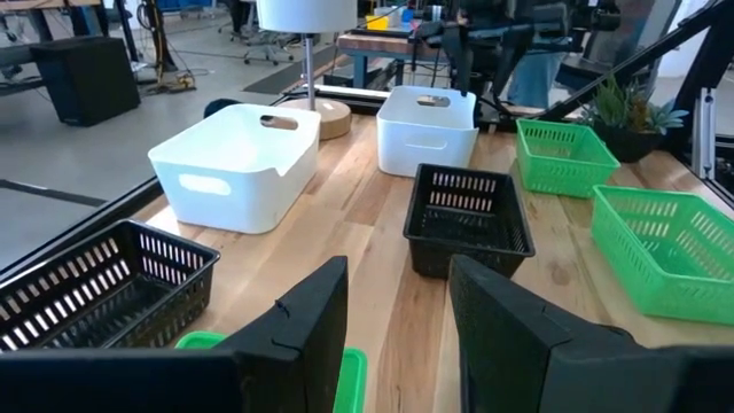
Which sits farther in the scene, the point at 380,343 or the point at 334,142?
the point at 334,142

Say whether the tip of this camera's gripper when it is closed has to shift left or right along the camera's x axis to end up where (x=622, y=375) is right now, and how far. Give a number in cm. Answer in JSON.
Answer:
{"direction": "right", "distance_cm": 2.0}

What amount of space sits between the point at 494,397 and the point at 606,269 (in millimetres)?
384

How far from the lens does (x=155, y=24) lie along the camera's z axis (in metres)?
3.912

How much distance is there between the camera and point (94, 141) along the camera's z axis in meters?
2.817

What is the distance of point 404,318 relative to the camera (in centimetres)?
32.4

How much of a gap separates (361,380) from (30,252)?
352 mm

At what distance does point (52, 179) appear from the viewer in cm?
231.1

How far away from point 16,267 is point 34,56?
3.686 meters

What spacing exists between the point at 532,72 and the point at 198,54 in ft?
16.714

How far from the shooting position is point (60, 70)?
2.909 metres

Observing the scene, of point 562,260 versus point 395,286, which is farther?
point 562,260

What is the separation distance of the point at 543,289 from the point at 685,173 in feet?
1.415

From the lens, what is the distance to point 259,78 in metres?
4.262

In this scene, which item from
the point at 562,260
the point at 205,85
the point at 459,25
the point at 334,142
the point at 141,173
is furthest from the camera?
the point at 205,85

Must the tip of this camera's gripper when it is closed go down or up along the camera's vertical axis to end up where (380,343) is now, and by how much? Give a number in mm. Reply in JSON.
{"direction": "down", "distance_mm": 90}

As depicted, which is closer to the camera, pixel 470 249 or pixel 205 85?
pixel 470 249

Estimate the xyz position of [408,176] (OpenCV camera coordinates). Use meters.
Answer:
(0.057, -0.049, 0.545)

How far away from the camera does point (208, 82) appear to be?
13.428ft

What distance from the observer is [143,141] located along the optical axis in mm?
2856

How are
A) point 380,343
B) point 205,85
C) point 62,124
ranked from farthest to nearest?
point 205,85
point 62,124
point 380,343

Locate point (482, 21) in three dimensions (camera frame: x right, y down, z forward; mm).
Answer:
(153, -256, 502)

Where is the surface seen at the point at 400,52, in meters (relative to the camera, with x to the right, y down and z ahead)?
(0.143, -0.720, 1.696)

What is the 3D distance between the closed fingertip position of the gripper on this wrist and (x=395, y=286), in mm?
253

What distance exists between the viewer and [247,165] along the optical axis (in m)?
0.518

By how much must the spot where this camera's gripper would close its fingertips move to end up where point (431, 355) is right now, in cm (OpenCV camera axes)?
(3.9, 9.7, 18.4)

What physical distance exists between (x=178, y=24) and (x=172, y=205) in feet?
20.207
